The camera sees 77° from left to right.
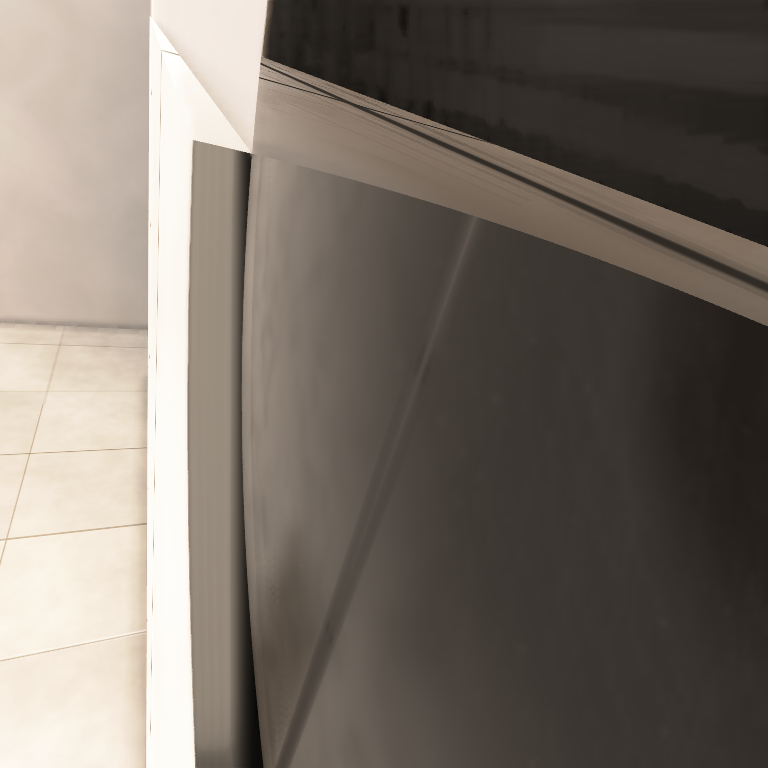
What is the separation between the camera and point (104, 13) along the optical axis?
144.3cm

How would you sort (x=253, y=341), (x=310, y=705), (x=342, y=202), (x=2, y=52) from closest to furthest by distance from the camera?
(x=342, y=202) < (x=310, y=705) < (x=253, y=341) < (x=2, y=52)

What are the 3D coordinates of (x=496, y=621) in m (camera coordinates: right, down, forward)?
(0.019, 0.040, 0.080)

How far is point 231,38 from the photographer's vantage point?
22 millimetres

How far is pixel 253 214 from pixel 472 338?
0.715 ft

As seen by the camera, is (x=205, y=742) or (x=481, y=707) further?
(x=481, y=707)

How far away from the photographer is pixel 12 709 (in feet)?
2.869

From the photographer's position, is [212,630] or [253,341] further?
[253,341]

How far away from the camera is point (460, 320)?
3.53 inches

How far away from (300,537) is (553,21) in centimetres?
16.8

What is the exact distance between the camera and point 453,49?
3.70 inches

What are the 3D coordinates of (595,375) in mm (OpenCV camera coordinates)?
(28, -1, 63)

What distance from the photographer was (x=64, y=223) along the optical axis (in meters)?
1.712

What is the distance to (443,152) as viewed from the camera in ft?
0.131

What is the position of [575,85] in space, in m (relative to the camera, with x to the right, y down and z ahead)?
(0.027, -0.042, 0.067)

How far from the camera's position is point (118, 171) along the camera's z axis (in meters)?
1.682

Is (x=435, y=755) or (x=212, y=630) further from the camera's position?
(x=435, y=755)

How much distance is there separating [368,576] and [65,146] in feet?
6.510

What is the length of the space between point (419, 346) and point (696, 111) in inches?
2.41

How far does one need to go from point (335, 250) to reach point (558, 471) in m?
0.106

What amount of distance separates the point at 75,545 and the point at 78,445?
1.209 feet

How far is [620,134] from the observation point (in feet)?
0.199

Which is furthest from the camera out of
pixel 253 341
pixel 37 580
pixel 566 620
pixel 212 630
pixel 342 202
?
pixel 37 580
